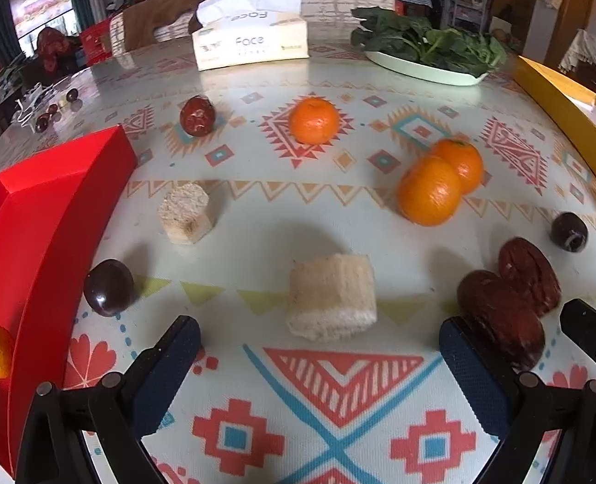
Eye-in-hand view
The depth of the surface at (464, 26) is 233.4 cm.
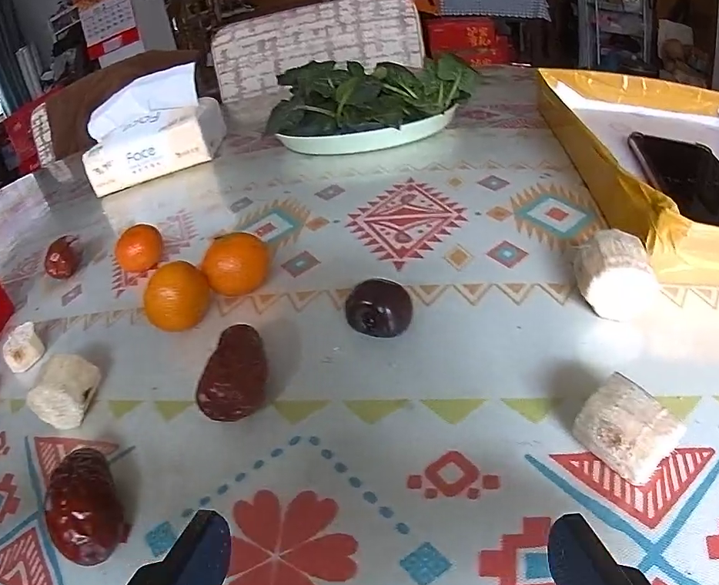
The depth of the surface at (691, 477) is 12.8 cm.
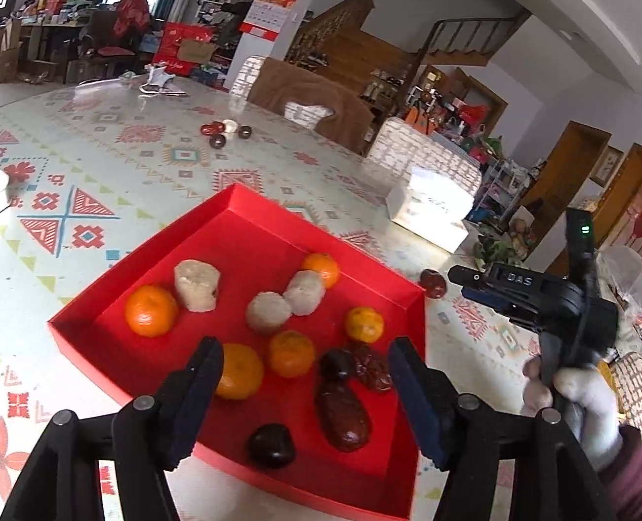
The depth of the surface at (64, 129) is 29.8 cm.
